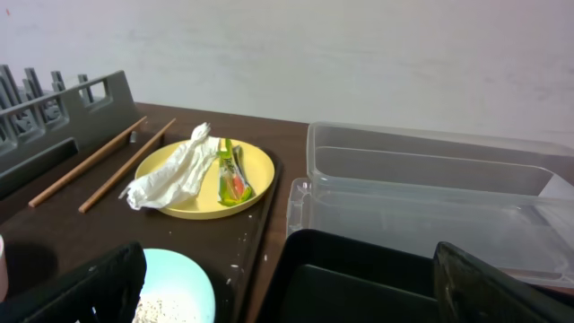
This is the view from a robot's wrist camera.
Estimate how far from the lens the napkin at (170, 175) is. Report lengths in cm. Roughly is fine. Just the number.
38

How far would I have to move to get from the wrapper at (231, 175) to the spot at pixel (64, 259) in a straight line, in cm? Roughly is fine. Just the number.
20

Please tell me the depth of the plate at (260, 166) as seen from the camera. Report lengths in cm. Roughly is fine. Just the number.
43

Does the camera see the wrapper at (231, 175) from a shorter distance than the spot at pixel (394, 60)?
Yes.

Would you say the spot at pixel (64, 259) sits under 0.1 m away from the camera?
No.

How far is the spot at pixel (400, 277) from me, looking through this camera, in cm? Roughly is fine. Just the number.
28

